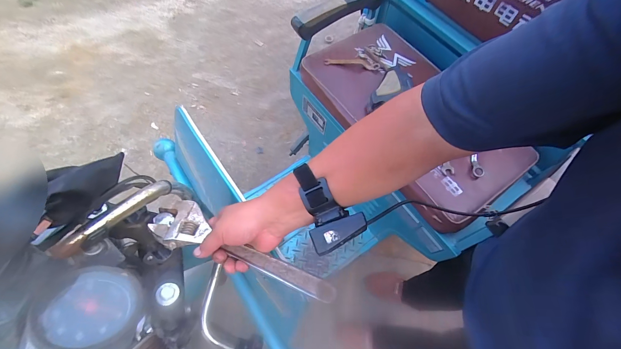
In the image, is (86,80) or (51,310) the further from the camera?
(86,80)

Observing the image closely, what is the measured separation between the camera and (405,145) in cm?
27.8

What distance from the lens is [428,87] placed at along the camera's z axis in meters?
0.268

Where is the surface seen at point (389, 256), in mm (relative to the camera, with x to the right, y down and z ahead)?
(358, 369, 1204)

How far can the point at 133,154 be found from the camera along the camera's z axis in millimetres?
1336

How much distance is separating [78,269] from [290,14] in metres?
1.835

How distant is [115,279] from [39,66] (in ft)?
6.661

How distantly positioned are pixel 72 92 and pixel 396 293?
6.430 ft

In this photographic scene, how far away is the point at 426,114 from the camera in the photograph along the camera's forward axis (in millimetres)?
266

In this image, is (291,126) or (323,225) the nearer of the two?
(323,225)

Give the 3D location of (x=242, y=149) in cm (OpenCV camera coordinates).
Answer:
(-34.5, -12.6, 135.3)

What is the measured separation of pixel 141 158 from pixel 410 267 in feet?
4.489

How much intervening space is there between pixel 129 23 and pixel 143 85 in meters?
0.546

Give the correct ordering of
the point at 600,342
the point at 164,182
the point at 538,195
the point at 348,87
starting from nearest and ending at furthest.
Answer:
the point at 600,342 → the point at 164,182 → the point at 538,195 → the point at 348,87

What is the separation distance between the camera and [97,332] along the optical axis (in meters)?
0.262

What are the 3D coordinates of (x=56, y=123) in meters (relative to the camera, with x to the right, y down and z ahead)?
(-1.315, -0.264, 1.381)

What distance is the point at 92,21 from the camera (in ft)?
5.425

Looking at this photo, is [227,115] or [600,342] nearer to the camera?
[600,342]

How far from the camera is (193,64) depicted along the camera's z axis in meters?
1.568

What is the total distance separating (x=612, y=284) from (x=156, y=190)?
0.472 m

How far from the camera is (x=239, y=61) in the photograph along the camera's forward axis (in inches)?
62.34

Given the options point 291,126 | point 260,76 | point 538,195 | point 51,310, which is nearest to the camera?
point 51,310

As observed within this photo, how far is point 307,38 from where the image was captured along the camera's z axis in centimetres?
72.5
